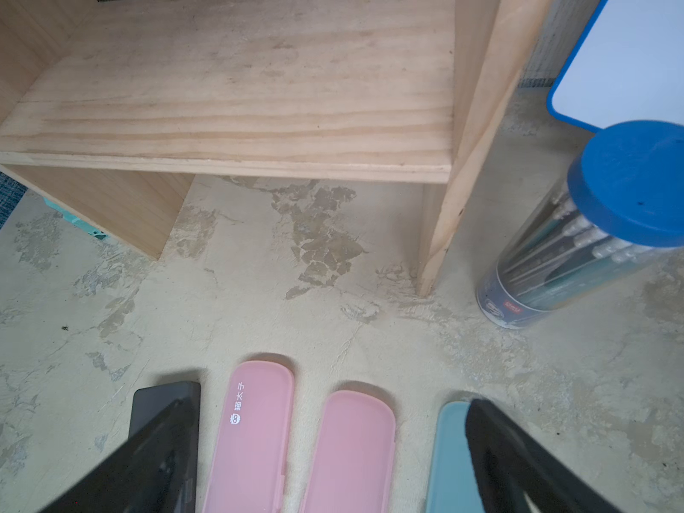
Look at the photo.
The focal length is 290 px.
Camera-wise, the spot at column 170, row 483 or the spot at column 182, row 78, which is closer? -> The spot at column 170, row 483
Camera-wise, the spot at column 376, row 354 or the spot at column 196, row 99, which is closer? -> The spot at column 196, row 99
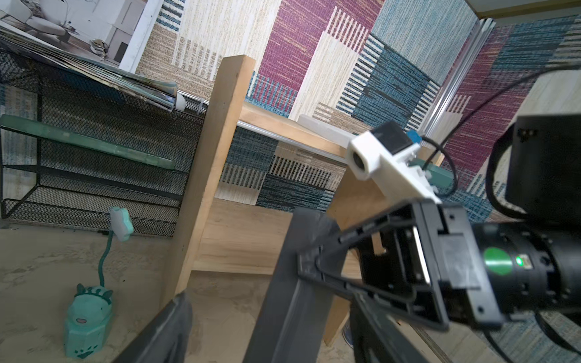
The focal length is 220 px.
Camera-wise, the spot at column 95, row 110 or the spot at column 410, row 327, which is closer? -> The spot at column 95, row 110
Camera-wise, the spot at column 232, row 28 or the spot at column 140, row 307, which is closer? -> The spot at column 140, row 307
